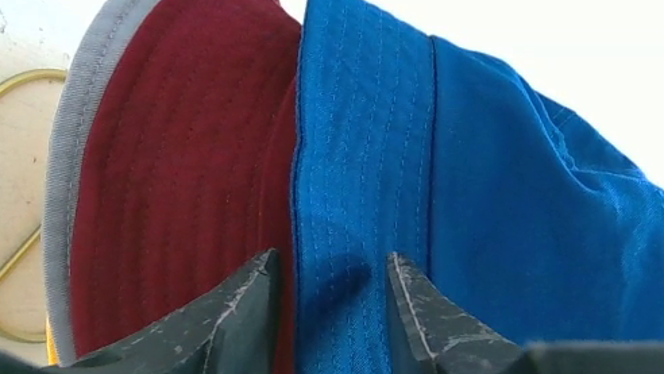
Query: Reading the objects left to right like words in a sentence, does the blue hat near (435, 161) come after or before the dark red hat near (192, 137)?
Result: after
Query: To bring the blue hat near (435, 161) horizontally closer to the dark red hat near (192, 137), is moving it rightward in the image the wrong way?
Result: yes
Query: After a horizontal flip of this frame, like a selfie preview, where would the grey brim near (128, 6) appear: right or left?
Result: right
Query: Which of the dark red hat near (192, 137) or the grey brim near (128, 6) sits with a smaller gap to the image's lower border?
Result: the dark red hat
